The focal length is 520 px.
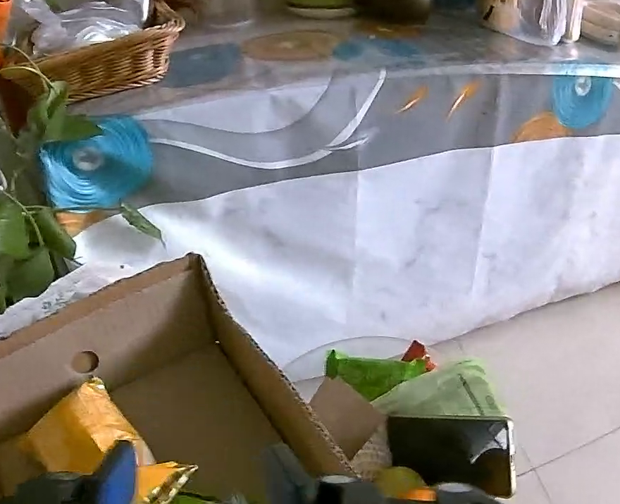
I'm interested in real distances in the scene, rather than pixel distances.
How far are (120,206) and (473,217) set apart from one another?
16.44 inches

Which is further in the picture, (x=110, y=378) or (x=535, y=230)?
(x=535, y=230)

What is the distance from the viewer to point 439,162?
57.3cm

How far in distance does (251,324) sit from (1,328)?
285 millimetres

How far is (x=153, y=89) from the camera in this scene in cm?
49.0

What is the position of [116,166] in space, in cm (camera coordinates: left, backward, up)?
(17.3, -45.2, 8.2)

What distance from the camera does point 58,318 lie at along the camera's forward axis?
30.0 centimetres

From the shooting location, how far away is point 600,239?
750mm

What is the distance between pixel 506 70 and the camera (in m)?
0.532

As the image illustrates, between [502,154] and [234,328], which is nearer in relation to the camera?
[234,328]

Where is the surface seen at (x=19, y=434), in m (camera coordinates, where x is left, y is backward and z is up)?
(0.200, -0.307, -0.125)

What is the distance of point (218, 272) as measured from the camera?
1.829 feet

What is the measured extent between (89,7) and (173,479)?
0.470 meters

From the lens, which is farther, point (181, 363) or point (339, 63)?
point (339, 63)

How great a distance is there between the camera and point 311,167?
1.725 ft

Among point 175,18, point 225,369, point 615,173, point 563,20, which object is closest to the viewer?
point 225,369

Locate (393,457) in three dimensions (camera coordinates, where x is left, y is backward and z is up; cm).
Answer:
(-9.4, -51.4, -21.0)

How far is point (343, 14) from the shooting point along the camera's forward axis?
26.25 inches

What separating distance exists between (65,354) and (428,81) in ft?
1.393

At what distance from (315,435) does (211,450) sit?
8.7 centimetres

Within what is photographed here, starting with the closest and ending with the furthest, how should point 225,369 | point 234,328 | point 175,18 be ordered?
point 234,328, point 225,369, point 175,18

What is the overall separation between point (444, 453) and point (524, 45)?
0.495 m

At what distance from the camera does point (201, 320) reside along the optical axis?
0.361 meters
